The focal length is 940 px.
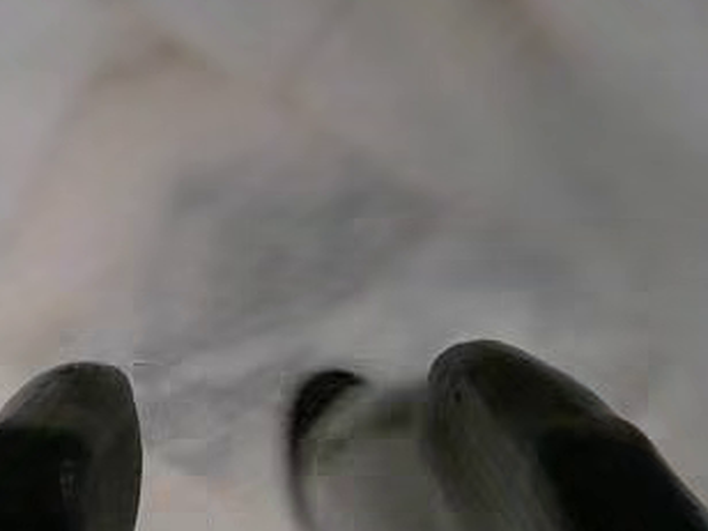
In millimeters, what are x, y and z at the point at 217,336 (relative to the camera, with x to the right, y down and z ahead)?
(-92, 48, 624)

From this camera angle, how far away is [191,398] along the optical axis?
61.7 cm

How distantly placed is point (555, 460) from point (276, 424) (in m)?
0.559

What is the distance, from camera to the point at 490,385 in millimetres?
88

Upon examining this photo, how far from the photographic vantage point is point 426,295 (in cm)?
64.3

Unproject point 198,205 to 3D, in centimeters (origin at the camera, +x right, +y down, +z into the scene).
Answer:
(-10.6, -4.0, 63.4)

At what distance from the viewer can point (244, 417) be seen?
24.35 inches

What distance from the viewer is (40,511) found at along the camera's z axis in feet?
0.202

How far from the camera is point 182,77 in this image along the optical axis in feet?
2.107

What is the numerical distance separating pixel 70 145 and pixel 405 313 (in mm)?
255

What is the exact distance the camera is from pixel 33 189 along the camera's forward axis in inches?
24.48

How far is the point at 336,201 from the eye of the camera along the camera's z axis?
0.645m

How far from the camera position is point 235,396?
2.034ft

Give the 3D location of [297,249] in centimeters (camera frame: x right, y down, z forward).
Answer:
(-3.9, -1.0, 63.7)

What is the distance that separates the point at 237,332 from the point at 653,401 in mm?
279
